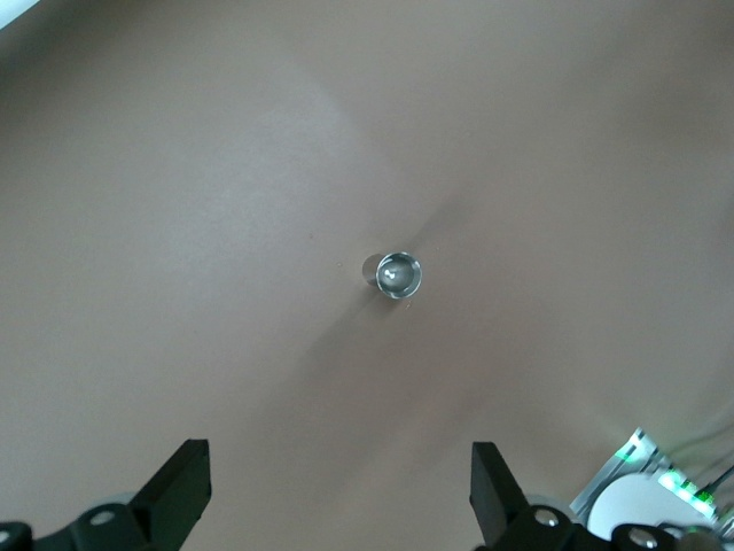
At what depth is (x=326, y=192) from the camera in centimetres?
54.9

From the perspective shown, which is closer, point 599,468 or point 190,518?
point 190,518

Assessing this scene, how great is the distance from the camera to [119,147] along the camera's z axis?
0.500m

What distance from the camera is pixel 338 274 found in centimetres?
55.9

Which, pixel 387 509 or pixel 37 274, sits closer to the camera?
pixel 37 274

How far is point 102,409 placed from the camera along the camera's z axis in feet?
1.697

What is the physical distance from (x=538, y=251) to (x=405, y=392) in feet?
0.865

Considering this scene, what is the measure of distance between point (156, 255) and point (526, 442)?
550 mm

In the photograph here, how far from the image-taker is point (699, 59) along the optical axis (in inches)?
25.09

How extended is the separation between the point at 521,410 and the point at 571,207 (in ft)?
0.960

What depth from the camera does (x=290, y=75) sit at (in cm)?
53.1

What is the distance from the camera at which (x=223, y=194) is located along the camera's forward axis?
1.725 ft

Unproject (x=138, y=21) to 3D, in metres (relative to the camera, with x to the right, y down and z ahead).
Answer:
(-0.262, -0.291, 0.495)

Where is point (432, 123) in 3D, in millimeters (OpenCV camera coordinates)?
(79, -201, 569)

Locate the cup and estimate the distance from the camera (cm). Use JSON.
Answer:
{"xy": [398, 274], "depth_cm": 53.7}

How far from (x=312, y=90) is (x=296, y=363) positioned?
336mm

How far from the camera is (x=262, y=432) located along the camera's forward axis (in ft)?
1.822

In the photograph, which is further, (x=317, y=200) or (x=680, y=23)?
(x=680, y=23)
